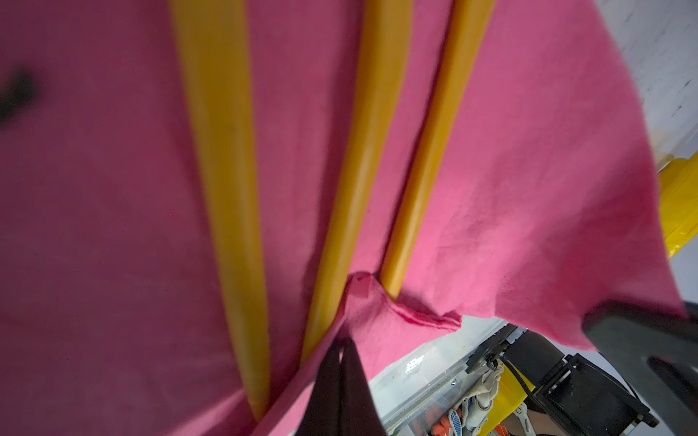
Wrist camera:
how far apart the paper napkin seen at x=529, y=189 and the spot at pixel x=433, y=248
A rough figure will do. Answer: 3 cm
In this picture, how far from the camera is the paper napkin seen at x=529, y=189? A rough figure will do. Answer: 8 cm
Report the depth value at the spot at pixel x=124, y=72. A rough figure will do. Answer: 3 cm
